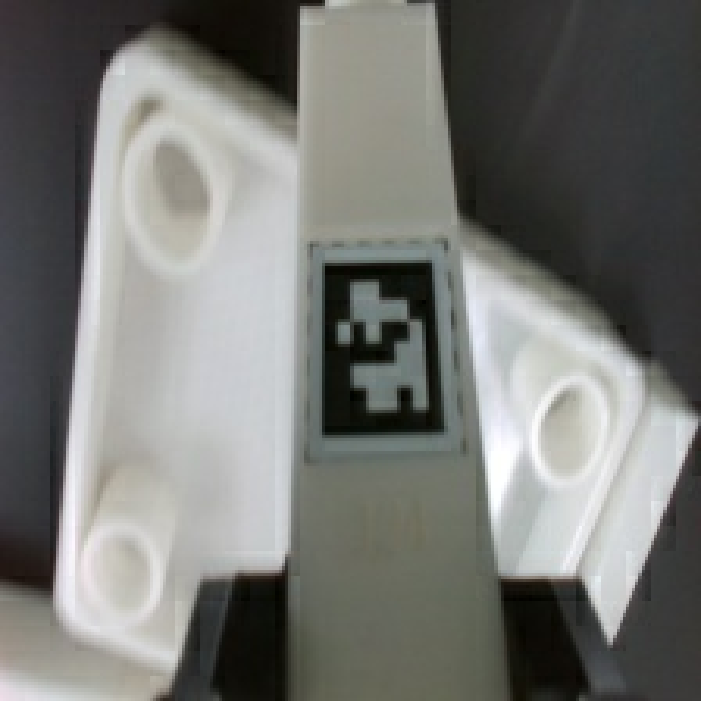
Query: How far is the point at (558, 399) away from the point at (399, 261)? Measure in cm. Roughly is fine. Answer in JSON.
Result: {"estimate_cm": 17}
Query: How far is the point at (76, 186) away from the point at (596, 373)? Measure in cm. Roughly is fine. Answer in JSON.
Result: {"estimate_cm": 22}
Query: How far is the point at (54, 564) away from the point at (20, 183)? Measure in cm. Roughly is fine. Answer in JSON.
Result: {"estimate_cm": 11}
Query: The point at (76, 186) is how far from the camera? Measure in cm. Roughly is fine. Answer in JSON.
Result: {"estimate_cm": 20}
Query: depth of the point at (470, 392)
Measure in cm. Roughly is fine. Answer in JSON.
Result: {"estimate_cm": 8}
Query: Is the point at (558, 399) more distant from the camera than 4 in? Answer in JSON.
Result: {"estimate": true}
